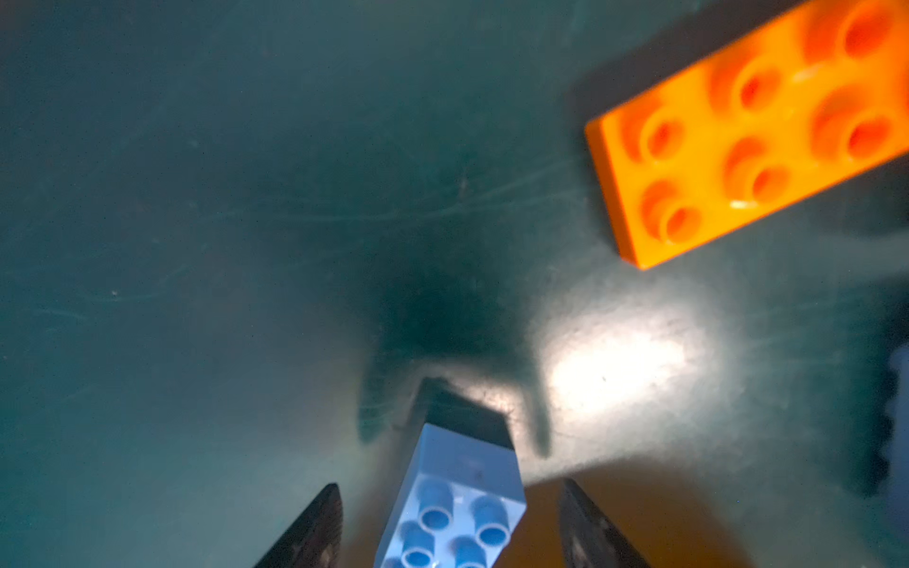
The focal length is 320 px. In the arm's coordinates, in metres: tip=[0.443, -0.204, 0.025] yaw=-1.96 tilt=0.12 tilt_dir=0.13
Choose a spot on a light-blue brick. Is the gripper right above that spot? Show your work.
Light-blue brick: at (458, 492)
Spot straight below the gripper: (445, 495)
Offset right in the picture ≈ 0.004 m
Offset up in the picture ≈ 0.007 m
Picture right, in the arm's axes = (cos(yaw), sin(yaw)) = (cos(-1.96), sin(-1.96)) = (-0.379, -0.925)
Picture up, in the arm's axes = (-sin(yaw), cos(yaw)) = (0.925, -0.379)
Move = offset right · picture right + offset up · picture up = 0.004 · (-0.379, -0.925) + 0.007 · (0.925, -0.379) = (0.005, -0.006) m
Goal = tip + move = (0.443, -0.204) + (0.005, -0.006) = (0.448, -0.210) m
Distance to move = √(0.005² + (-0.006)²) = 0.008 m
Lined up (within 0.02 m)? 0.008 < 0.02, so yes
